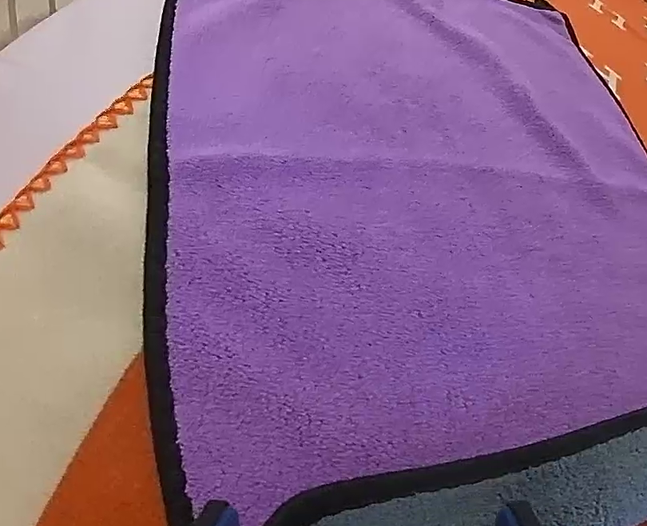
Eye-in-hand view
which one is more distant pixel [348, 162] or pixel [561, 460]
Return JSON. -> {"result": "pixel [348, 162]"}
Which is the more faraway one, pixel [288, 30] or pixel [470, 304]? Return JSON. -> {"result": "pixel [288, 30]"}
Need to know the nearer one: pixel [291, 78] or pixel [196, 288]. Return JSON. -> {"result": "pixel [196, 288]"}
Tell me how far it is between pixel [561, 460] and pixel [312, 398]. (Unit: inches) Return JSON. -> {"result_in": 3.3}
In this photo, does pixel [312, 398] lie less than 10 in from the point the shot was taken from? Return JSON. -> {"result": true}
